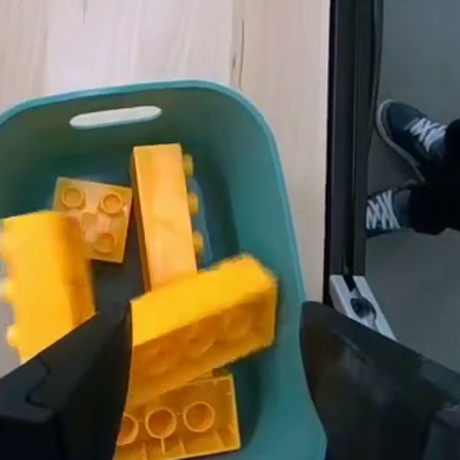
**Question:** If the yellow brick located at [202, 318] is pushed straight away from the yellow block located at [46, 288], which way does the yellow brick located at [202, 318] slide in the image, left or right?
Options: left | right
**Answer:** right

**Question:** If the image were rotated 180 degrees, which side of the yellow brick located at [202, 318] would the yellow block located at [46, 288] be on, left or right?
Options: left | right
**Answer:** right

